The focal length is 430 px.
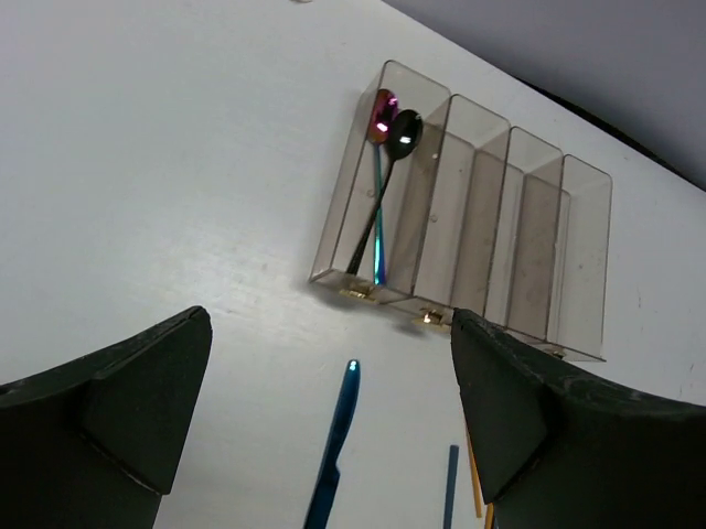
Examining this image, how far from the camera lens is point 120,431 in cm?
9.1

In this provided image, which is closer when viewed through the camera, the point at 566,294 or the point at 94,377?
the point at 94,377

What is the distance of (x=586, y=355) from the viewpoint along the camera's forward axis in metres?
0.444

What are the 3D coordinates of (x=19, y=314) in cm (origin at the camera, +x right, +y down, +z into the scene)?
(-24.8, 3.5, 32.6)

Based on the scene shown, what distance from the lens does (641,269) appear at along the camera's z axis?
59.7cm

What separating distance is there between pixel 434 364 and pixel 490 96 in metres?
0.345

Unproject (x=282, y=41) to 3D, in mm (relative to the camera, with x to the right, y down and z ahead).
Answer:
(-65, -238, 451)

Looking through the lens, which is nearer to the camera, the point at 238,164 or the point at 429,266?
the point at 238,164

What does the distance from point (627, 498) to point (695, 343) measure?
724 millimetres

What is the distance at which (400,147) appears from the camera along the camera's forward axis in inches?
18.10

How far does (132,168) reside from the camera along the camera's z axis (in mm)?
374

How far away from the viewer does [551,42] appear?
0.524 metres

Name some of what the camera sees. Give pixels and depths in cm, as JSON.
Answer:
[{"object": "dark spoon", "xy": [407, 131], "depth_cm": 45.9}, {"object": "red spoon", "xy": [383, 110], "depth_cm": 44.8}]

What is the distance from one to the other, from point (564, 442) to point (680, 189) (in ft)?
2.551

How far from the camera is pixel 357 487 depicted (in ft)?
1.305

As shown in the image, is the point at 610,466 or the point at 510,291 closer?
the point at 610,466

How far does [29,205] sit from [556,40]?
1.914 feet

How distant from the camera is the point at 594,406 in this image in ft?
0.216
